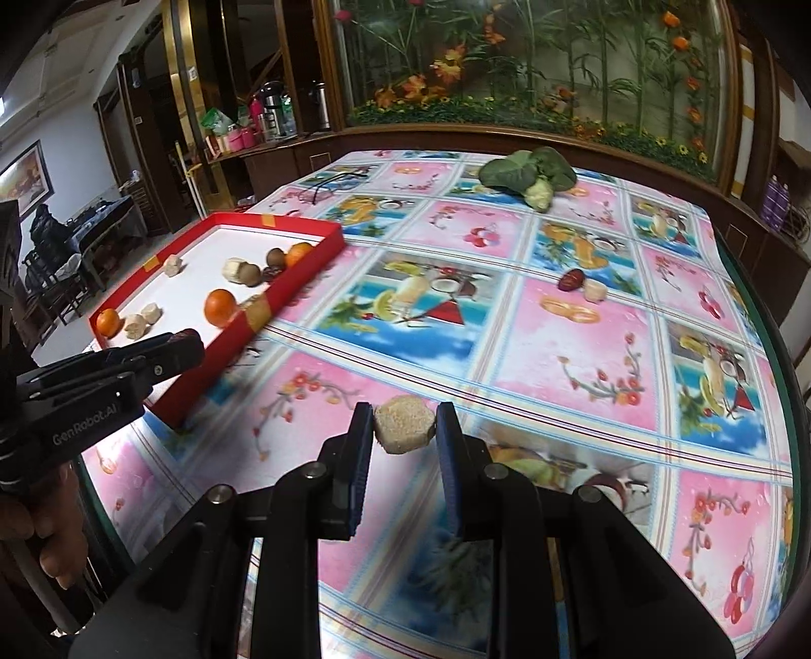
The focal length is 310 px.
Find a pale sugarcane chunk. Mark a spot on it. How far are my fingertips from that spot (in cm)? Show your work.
Where the fingertips would meet: pixel (404, 420), depth ≈ 12.9 cm
Pale sugarcane chunk: pixel (404, 424), depth ≈ 11.2 cm
Forward = object depth - fingertip depth = 11.2 - 12.9 = -1.7 cm
Right of the fingertips ≈ 0.0 cm
Down from the fingertips ≈ -0.3 cm
Distance = √(forward² + right² + down²) = √((-1.7)² + 0.0² + (-0.3)²) = 1.7 cm
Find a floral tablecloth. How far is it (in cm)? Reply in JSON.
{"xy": [558, 355], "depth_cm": 19.9}
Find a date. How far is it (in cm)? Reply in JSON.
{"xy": [570, 280], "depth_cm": 23.8}
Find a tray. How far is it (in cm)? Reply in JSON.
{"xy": [284, 289], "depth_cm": 26.1}
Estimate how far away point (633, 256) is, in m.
0.282
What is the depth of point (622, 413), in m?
0.159
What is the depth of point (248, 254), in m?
0.336
